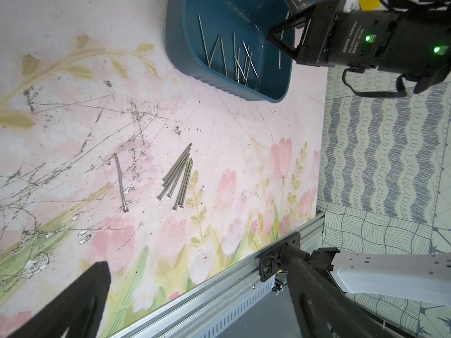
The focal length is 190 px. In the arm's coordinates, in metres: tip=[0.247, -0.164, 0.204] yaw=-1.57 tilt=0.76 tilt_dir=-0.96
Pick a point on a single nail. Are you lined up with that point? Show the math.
Single nail: at (120, 182)
Where the gripper would land, going straight down: (108, 198)
Offset right in the picture: about 0.014 m
Offset up in the picture: about 0.019 m
Picture right, in the arm's axes = (cos(yaw), sin(yaw)) = (cos(-1.57), sin(-1.57)) = (0.001, -1.000)
Picture up, in the arm's axes = (-sin(yaw), cos(yaw)) = (1.000, 0.001)
Move = offset right * picture right + offset up * picture up = 0.014 * (0.001, -1.000) + 0.019 * (1.000, 0.001) = (0.019, -0.014) m
New position = tip + move = (0.247, -0.164) + (0.019, -0.014) = (0.266, -0.178) m
Distance to move = sqrt(0.019^2 + (-0.014)^2) = 0.024 m
Lined up (within 0.02 m)? 0.024 >= 0.02, so no
